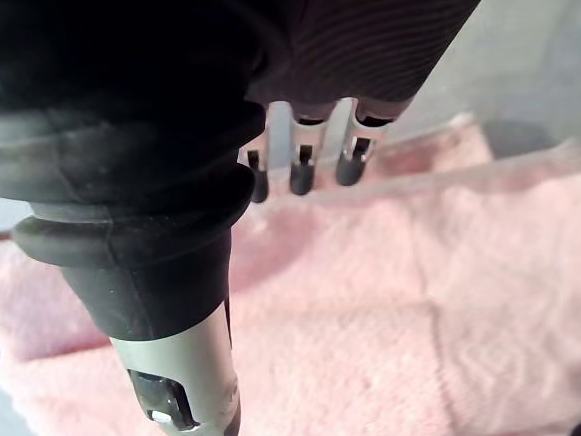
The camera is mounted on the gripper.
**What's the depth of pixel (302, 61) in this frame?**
6.8 centimetres

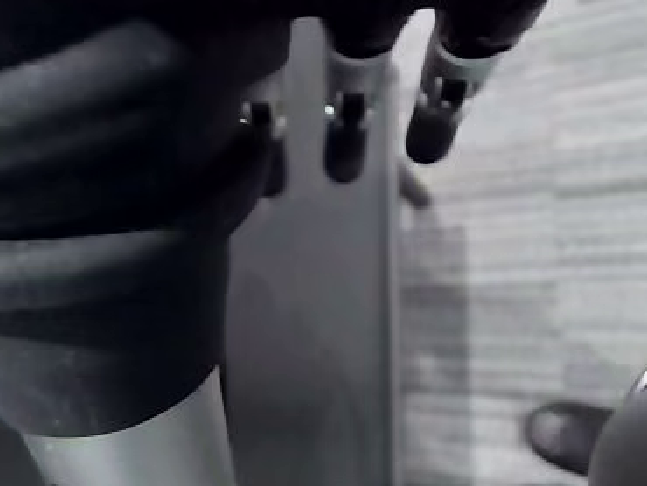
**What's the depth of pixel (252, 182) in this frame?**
7.4 centimetres

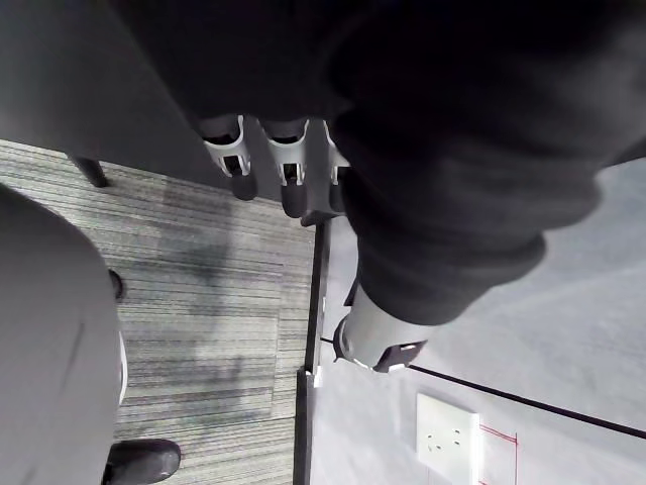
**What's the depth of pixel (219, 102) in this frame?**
7.8 centimetres

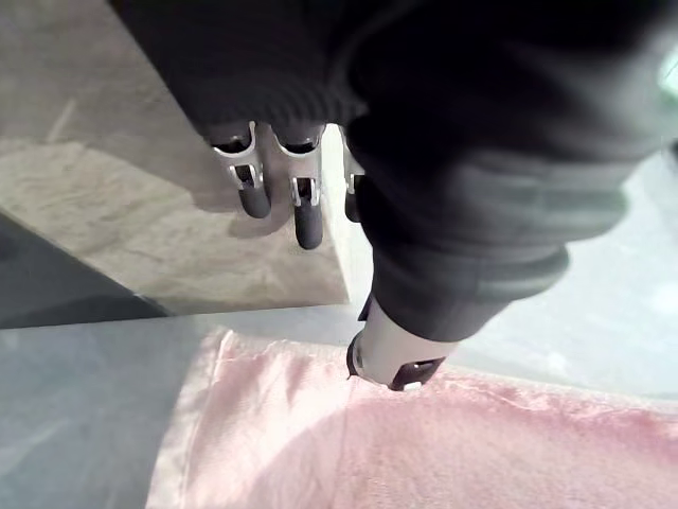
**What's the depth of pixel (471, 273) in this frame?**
6.3 centimetres

